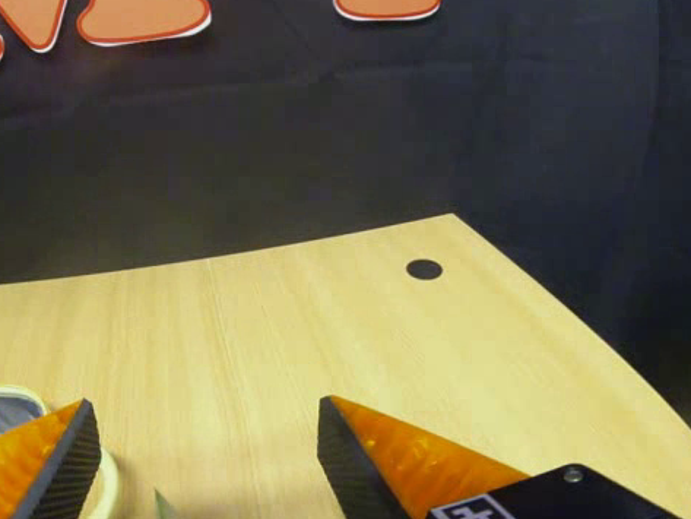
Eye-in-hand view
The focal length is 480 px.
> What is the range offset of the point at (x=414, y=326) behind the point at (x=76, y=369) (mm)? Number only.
104
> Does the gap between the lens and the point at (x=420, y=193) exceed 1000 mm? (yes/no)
No
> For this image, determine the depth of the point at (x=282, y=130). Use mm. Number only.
575
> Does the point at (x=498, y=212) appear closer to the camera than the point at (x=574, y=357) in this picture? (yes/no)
No
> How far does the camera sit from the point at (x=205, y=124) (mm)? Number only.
530
